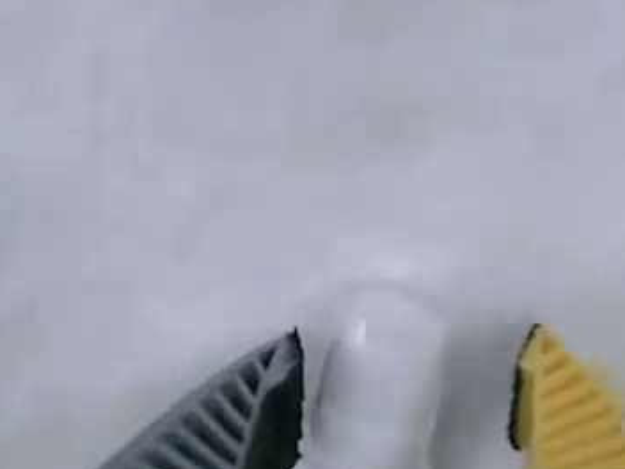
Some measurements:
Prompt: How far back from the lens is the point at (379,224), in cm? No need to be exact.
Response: Looks like 12 cm.

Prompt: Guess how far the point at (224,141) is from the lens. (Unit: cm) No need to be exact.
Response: I'd say 12 cm.

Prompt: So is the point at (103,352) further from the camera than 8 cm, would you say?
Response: yes

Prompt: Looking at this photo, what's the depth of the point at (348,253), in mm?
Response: It's about 125 mm away.

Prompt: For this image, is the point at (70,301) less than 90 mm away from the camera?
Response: no

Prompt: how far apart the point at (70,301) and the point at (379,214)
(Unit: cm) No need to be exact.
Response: Close to 5 cm.

